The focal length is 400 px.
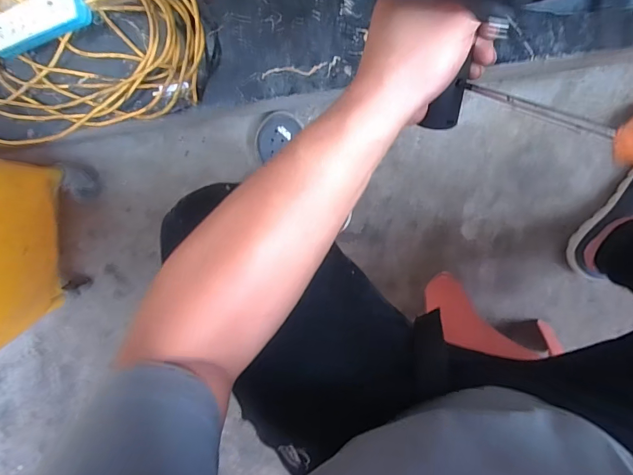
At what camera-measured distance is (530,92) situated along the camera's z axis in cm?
71.6

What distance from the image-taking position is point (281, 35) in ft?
2.089

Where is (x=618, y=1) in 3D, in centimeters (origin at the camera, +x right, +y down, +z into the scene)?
(15.7, -12.2, 18.5)

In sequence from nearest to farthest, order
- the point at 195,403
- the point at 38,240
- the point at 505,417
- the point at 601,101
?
the point at 195,403 → the point at 505,417 → the point at 601,101 → the point at 38,240

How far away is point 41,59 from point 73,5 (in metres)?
0.123

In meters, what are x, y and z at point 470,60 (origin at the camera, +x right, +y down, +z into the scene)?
(0.106, -0.122, 0.256)

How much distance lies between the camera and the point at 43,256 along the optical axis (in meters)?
0.797

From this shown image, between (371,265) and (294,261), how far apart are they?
59.8 cm

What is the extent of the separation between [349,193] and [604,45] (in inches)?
23.67

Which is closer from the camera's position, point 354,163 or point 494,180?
point 354,163

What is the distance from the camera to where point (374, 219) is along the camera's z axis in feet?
2.704

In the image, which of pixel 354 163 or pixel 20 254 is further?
pixel 20 254

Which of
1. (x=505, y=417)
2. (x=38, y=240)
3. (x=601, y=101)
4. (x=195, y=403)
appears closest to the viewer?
(x=195, y=403)

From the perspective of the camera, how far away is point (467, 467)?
26.6cm

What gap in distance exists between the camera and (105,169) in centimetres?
95.4

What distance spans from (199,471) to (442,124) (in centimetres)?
25.9

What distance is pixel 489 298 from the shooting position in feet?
2.638

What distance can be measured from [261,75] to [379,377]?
19.87 inches

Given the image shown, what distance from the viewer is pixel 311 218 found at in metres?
0.256

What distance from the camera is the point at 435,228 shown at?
31.69 inches

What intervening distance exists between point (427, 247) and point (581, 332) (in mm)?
335

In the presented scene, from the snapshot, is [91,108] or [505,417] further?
[91,108]

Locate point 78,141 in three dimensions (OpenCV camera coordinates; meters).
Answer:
(-0.512, -0.214, 0.880)
